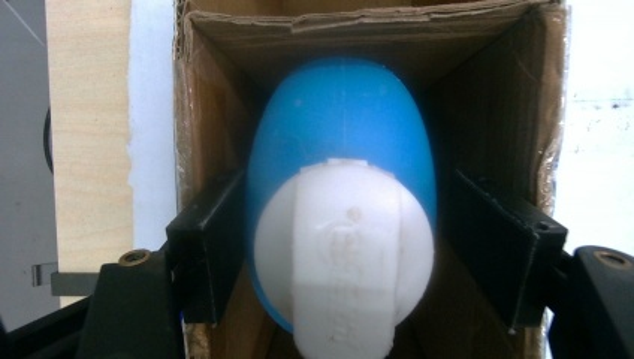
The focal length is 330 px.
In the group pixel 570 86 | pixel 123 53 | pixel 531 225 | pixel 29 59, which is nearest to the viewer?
pixel 531 225

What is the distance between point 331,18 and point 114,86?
26.5 centimetres

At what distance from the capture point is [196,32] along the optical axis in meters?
0.086

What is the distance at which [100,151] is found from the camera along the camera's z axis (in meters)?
0.280

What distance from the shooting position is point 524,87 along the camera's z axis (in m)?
0.090

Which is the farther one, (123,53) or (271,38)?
(123,53)

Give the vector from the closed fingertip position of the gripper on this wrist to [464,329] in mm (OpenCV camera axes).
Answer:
(49, 52, 15)

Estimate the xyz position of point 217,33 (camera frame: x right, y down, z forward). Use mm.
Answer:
(-28, -41, 90)

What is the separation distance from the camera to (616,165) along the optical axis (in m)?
0.239

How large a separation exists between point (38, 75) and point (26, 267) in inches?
23.88

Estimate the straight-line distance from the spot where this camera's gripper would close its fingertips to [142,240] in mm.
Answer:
229

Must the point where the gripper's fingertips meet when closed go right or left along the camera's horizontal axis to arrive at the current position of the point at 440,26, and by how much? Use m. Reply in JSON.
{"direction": "right", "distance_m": 0.025}

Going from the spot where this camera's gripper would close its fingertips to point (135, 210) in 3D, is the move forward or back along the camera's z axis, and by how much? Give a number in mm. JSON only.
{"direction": "forward", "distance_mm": 159}

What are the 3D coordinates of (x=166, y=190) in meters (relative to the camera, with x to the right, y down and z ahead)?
(-0.123, 0.009, 0.265)

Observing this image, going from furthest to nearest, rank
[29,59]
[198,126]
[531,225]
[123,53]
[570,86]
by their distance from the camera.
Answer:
[29,59]
[123,53]
[570,86]
[198,126]
[531,225]

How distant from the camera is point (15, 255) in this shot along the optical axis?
1031 millimetres

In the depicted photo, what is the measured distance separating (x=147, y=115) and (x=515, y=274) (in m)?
0.275

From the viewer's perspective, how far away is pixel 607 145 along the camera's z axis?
0.238 metres

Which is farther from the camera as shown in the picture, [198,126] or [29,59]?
[29,59]

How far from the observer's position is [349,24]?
0.085 metres

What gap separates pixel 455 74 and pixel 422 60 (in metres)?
0.029

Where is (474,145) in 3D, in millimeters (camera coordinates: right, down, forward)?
(51, -11, 105)

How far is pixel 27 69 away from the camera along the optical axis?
3.265 feet

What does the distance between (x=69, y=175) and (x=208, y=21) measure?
0.916 feet

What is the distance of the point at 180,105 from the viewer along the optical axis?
86mm

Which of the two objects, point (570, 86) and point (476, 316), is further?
point (570, 86)

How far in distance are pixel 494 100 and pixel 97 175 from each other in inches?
12.04
